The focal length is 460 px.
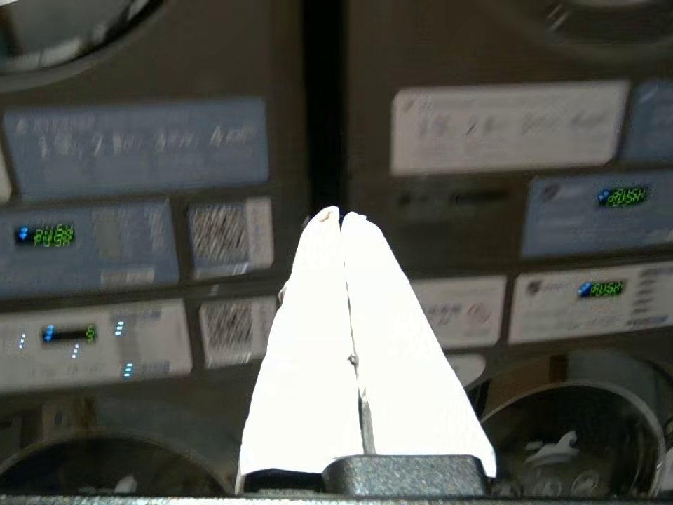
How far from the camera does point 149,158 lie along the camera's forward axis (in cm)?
51.9

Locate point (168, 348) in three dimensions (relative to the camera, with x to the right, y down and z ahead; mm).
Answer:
(-227, 129, 606)

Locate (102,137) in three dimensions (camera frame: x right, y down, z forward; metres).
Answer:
(-0.264, -0.130, 0.500)

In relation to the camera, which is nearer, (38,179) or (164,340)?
(38,179)

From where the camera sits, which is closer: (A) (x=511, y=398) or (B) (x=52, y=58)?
(B) (x=52, y=58)

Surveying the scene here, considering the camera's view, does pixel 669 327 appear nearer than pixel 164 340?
No

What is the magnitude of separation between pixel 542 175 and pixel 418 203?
16.2 centimetres

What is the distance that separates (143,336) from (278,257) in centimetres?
20.8

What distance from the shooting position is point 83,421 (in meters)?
0.631

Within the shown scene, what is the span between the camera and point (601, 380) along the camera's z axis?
0.773 m

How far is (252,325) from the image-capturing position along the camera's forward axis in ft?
2.062

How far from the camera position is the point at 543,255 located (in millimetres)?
653

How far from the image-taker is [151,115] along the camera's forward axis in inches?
19.86

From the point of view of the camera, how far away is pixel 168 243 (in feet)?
1.826

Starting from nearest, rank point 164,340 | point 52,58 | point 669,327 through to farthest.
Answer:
point 52,58 < point 164,340 < point 669,327

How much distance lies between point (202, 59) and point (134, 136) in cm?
11.5

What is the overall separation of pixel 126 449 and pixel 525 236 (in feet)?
2.142

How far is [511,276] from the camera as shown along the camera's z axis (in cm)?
65.8

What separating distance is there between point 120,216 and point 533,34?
528mm

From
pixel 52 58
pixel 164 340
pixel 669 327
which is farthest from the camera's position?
pixel 669 327

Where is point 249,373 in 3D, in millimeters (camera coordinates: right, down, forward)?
(-125, 173, 653)

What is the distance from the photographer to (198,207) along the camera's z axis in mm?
552

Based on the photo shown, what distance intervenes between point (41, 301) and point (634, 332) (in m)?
0.844
